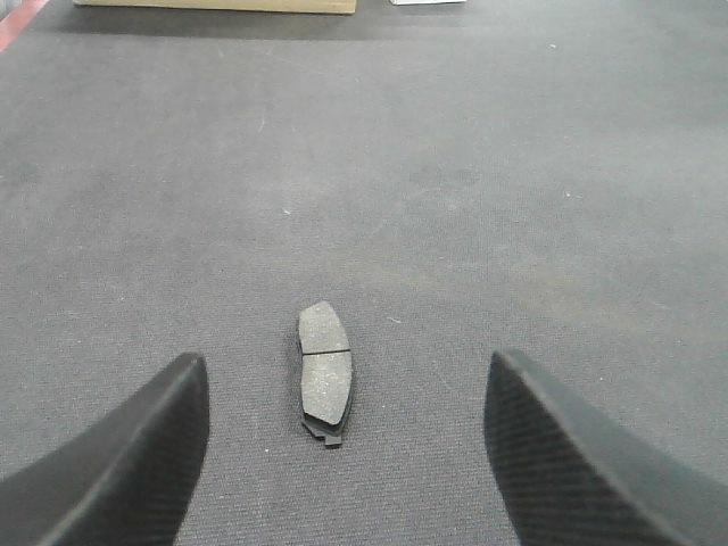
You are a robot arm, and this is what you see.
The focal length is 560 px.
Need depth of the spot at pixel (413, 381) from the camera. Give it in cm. ~37.8 cm
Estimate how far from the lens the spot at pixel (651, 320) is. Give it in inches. ~16.9 in
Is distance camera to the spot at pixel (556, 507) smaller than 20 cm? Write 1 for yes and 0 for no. 1
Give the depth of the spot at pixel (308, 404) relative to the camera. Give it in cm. ~34.6 cm
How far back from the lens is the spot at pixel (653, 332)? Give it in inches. ~16.6 in
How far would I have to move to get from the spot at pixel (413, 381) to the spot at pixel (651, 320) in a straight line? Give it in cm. ~19.6 cm
